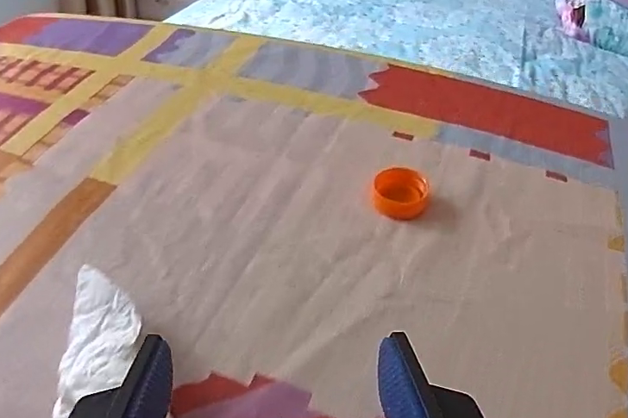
The real-world distance between the small orange cap at column 398, row 191 and the white tissue at column 105, row 323 is approximately 16.5 cm.
The small orange cap is approximately 3.1 cm in width.
Between the white tissue at column 105, row 323 and the small orange cap, the lens is nearest to the white tissue.
